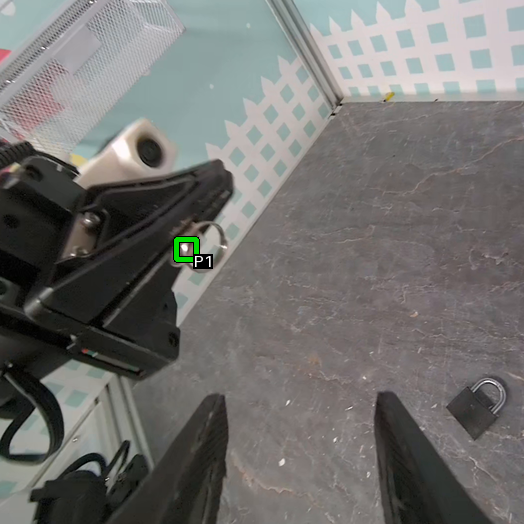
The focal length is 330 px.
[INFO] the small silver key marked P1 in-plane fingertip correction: left 47mm / up 17mm
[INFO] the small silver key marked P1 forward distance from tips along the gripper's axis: 61mm
